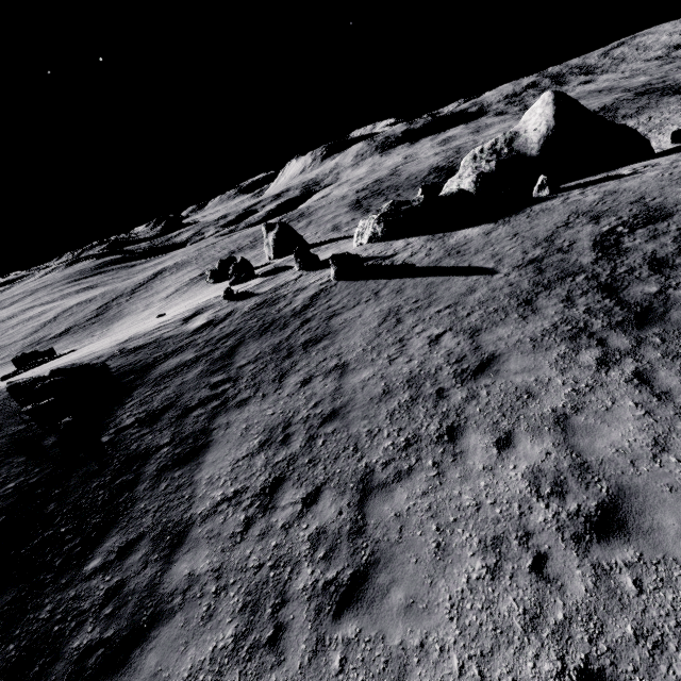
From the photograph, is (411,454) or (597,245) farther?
(597,245)

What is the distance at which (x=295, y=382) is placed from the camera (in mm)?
10789

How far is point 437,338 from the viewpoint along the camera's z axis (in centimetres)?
1052

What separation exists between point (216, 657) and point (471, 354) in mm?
8268

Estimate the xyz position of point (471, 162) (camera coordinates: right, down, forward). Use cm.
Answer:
(1120, -1520, 2903)

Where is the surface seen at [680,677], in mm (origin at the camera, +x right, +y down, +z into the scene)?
(3758, 3723, 3764)

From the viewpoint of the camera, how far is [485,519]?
227 inches

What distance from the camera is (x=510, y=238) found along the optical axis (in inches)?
611

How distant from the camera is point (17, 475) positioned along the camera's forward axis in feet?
32.4

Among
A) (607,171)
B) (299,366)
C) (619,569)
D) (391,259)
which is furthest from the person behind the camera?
(607,171)

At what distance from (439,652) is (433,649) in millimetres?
86

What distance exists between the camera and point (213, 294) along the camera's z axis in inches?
1222

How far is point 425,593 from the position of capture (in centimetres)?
516

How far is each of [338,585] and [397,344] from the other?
686 centimetres

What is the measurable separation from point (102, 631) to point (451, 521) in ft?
21.2

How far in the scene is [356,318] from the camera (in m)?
13.2

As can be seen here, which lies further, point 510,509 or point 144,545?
point 144,545

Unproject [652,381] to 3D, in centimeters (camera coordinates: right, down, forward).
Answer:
(644, 85, 702)

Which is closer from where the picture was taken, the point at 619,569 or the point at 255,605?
the point at 619,569

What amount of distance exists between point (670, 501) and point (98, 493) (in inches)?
469

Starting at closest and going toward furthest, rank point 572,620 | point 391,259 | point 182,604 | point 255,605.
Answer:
point 572,620 < point 255,605 < point 182,604 < point 391,259

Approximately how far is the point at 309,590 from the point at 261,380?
680 centimetres

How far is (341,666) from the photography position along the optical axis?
186 inches
